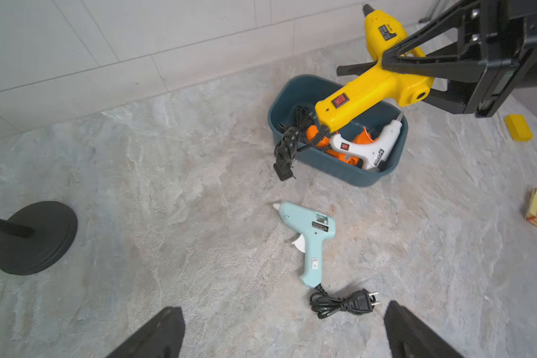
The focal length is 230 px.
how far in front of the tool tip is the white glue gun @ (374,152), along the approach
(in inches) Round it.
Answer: Close to 13 in.
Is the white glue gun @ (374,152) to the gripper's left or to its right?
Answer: Right for the white glue gun @ (374,152).
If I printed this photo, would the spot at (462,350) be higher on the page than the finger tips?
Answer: No.
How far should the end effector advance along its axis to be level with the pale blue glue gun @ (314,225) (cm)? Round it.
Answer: Something like 24 cm.
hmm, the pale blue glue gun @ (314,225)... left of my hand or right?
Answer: Pretty sure it's right.
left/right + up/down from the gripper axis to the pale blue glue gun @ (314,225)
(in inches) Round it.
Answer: Go 2 in right and 5 in down.
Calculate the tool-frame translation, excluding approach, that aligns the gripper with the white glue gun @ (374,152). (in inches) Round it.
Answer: Shift 6 in right and 2 in down.
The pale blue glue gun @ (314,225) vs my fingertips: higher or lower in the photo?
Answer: In the photo, the pale blue glue gun @ (314,225) appears higher than the fingertips.
